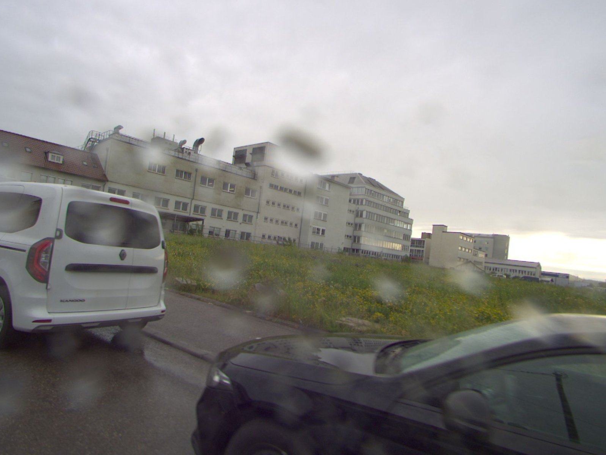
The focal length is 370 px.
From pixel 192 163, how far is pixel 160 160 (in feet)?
18.7

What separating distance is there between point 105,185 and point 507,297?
52775 mm

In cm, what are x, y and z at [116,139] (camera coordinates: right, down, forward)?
(-2748, -1239, 5360)

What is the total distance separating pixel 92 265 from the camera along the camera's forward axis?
12.9 feet

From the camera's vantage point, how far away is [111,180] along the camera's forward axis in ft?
169

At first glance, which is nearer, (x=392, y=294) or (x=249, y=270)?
(x=392, y=294)

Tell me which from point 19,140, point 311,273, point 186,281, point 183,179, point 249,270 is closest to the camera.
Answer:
point 186,281

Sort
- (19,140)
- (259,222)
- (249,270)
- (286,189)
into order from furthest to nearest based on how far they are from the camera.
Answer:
(286,189), (259,222), (19,140), (249,270)

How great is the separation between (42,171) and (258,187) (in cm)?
3581

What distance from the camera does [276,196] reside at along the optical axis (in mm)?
75379

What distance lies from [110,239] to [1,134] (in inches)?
2236

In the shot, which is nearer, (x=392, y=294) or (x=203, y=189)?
(x=392, y=294)

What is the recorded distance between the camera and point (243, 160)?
78.1 metres

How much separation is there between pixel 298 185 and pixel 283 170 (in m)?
5.22

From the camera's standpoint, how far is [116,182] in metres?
52.2

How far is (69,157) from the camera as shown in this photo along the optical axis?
165ft

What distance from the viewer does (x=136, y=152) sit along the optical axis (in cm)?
5424

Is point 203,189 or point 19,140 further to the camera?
point 203,189

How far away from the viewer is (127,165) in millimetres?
53272

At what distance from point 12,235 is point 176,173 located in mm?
58333

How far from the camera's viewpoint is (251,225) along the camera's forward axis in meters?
71.0

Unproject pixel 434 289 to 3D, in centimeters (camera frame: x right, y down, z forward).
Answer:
(431, 198, 1260)

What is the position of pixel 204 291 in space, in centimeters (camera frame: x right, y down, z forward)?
(-235, 146, 874)
